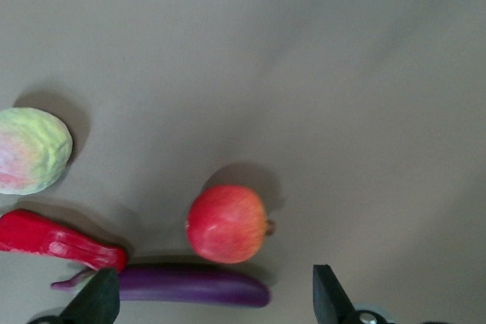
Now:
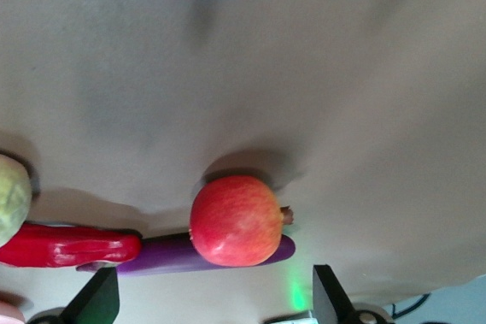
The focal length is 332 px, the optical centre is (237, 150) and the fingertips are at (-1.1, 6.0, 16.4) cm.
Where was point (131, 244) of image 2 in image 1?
[119, 256]
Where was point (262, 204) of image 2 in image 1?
[252, 203]
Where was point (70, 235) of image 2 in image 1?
[69, 230]
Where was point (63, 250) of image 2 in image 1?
[60, 239]
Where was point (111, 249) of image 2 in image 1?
[101, 254]
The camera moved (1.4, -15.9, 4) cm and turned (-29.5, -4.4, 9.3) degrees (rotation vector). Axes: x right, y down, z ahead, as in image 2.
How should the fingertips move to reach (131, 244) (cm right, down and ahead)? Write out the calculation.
In image 1: (119, 256)
Lens distortion: small
With the camera's turn undone = (119, 256) rotated by (29.5, 4.4, -9.3) degrees = (155, 96)
Disparity in y = 96 - 244 = -148 px
Pixels from centre = 96 - 150 = -54 px
Depth = (focal length * move down - pixels from centre * move ahead) / disparity = (332 * (-15.9) - (-54) * 4) / (-148) = (-5278.8 - (-216)) / (-148) = -5062.8 / (-148) = 34.2 cm
Right of the camera: about -11.1 cm
Down from the camera: about 9.7 cm
From the fingertips = (right, down, depth) - fingertips = (-11.1, 9.7, 34.2) - (-1.1, 6.0, 16.4) = (-10.0, 3.7, 17.8) cm
If I closed now, would that point be between the fingertips? no
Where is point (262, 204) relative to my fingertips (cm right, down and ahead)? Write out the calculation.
In image 1: (252, 203)
Lens distortion: small
With the camera's turn undone = (252, 203) rotated by (29.5, 4.4, -9.3) degrees = (274, 21)
Disparity in y = 21 - 204 = -183 px
Pixels from centre = 21 - 150 = -129 px
Depth = (focal length * move down - pixels from centre * move ahead) / disparity = (332 * (-15.9) - (-129) * 4) / (-183) = (-5278.8 - (-516)) / (-183) = -4762.8 / (-183) = 26.0 cm
Right of the camera = (x - centre x) * depth / focal length = (262 - 237) * 26.0 / 332 = 2.0 cm
Down from the camera = (y - centre y) * depth / focal length = (204 - 150) * 26.0 / 332 = 4.2 cm
From the fingertips = (right, down, depth) - fingertips = (2.0, 4.2, 26.0) - (-1.1, 6.0, 16.4) = (3.1, -1.8, 9.6) cm
If I closed now, would that point be between the fingertips? no
